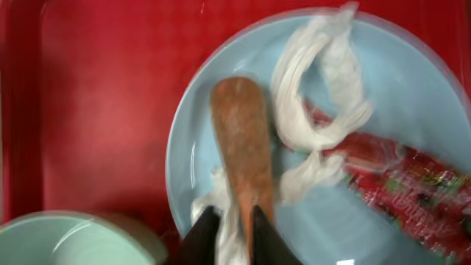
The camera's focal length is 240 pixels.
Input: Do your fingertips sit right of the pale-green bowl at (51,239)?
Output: yes
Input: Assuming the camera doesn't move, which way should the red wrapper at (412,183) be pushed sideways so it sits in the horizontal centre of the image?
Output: left
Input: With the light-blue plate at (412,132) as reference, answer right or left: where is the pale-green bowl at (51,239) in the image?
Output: left
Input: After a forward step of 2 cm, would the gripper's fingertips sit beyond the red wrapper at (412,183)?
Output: no
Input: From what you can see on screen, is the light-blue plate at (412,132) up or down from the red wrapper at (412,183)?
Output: up
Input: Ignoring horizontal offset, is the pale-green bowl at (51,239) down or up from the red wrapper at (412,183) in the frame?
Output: down
